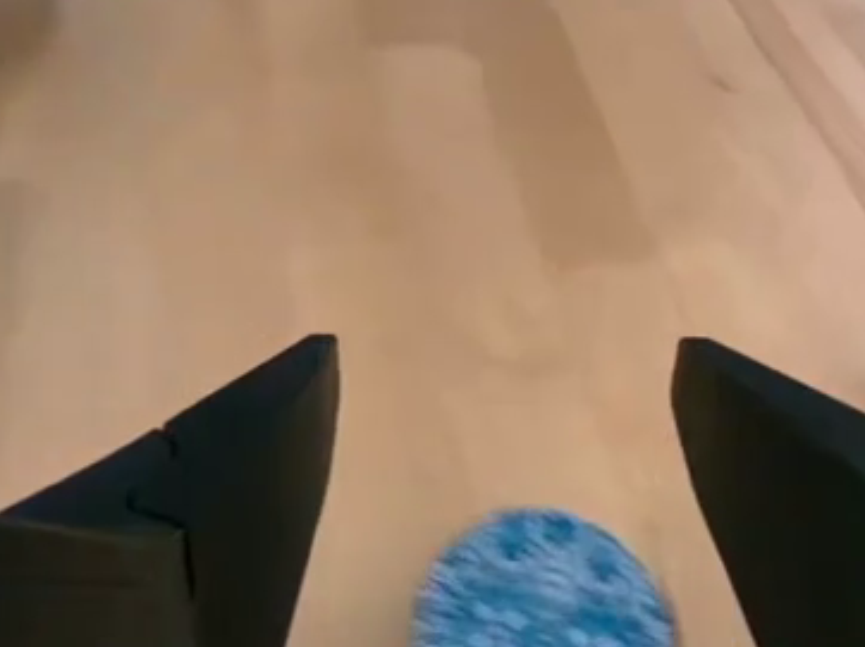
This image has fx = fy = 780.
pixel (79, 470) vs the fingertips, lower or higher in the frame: lower
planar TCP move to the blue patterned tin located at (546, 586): right by 0.018 m; down by 0.092 m
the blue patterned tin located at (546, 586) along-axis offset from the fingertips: 0.054 m
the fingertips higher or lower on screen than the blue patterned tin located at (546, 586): higher
